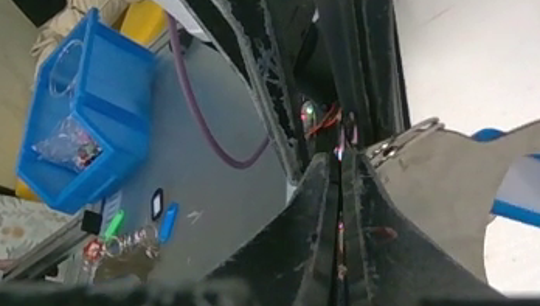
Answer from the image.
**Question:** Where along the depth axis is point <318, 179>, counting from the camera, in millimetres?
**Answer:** 124 millimetres from the camera.

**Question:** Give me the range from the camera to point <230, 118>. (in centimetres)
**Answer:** Estimated at 77 centimetres.

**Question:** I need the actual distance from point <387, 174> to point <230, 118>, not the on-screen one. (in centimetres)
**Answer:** Around 62 centimetres.

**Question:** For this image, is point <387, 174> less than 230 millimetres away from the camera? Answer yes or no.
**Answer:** Yes

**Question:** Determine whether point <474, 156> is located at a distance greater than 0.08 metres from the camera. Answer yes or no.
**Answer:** Yes

